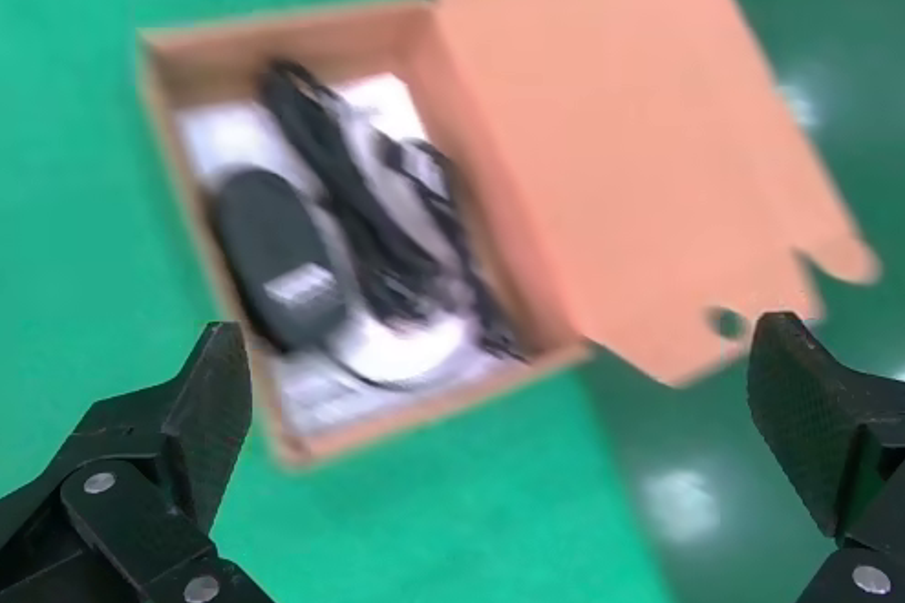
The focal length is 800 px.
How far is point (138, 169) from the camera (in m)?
0.452
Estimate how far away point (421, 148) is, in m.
0.511
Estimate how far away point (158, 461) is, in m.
0.107
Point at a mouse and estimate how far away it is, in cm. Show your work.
Pixel: (280, 265)
Endpoints: (227, 178), (324, 342)
Size in pixels = √((324 − 227)² + (342 − 178)²) = 191 px
Actual size ≈ 10.7 cm
Distance from the camera = focal length × actual size ÷ size in pixels = 800 × 10.7 ÷ 191 = 44.8 cm
